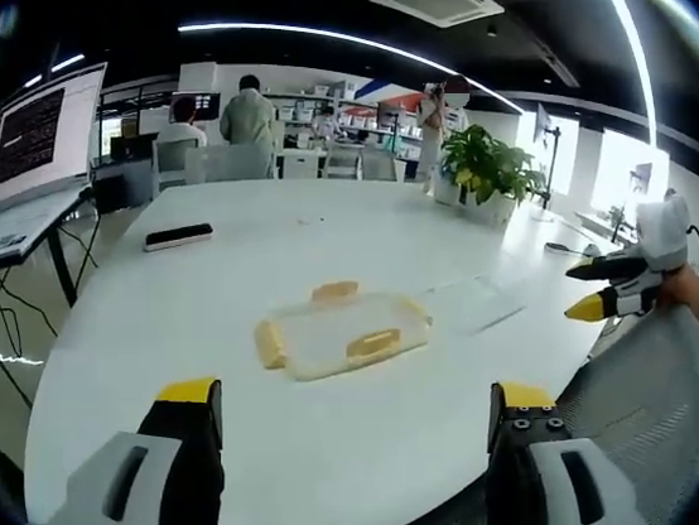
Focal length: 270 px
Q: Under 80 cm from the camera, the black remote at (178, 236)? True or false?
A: true
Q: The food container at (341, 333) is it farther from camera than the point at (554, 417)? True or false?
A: true
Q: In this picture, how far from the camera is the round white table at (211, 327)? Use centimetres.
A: I'd say 27.0 cm.
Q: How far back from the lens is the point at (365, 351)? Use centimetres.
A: Its depth is about 24.8 cm.
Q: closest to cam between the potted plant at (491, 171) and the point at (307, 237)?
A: The closer one is the point at (307, 237).
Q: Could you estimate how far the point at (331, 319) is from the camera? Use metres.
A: The point at (331, 319) sits about 0.311 m away.
